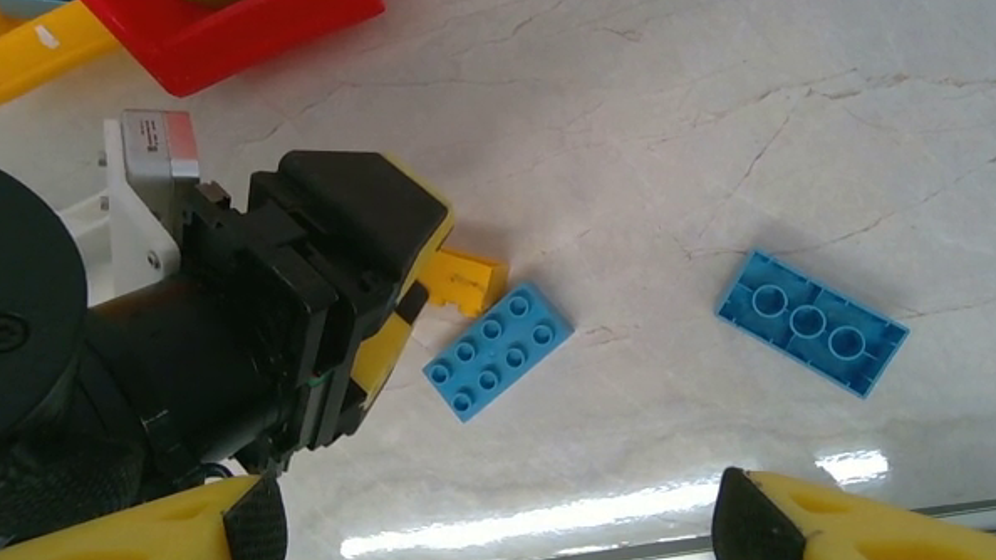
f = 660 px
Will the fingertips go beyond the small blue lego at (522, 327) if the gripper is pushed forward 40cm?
yes
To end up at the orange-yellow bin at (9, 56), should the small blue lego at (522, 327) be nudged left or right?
left
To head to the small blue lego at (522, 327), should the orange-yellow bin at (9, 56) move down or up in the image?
down
